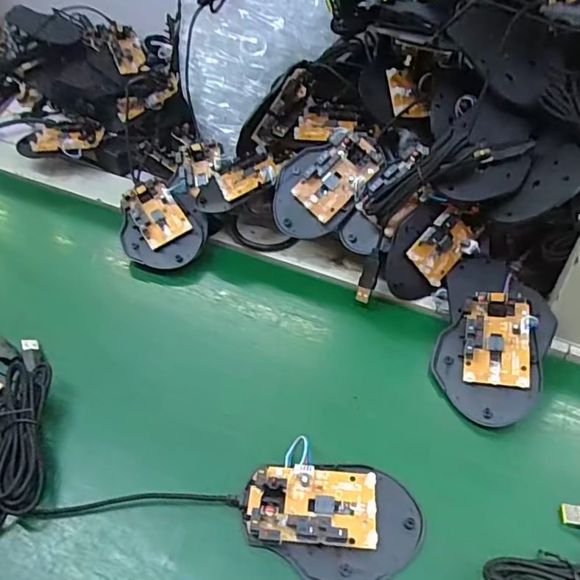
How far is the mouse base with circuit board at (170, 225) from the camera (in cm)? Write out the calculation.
Edges: (161, 181), (161, 271)
True span ≈ 8.8 cm
Apparent span = 271 - 181 = 90 px
Focal length ≈ 490 px
Distance = focal length * true span / apparent span = 490 * 8.8 / 90 = 47.9 cm
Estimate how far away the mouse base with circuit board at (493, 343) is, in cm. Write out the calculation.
Edges: (509, 267), (471, 422)
True span ≈ 12.2 cm
Apparent span = sqrt((509 - 471)^2 + (422 - 267)^2) = 160 px
Distance = focal length * true span / apparent span = 490 * 12.2 / 160 = 37.4 cm
